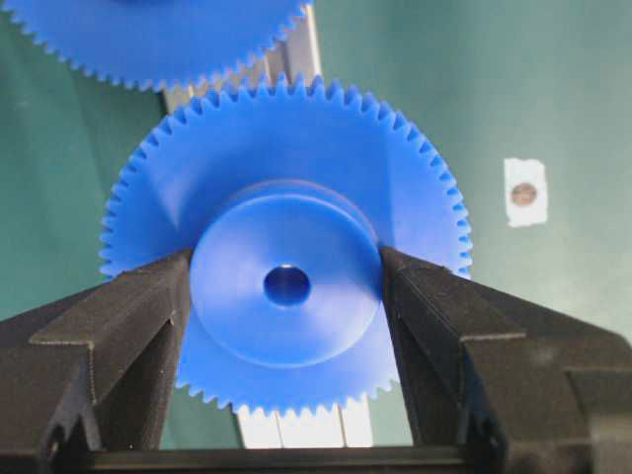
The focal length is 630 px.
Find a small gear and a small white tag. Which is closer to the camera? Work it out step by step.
Small gear: pixel (299, 212), depth ~ 14.0 cm
Small white tag: pixel (525, 180), depth ~ 28.4 cm
Depths: 14.0 < 28.4
Answer: small gear
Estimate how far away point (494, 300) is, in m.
0.115
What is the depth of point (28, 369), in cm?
9.2
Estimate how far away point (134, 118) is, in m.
0.280
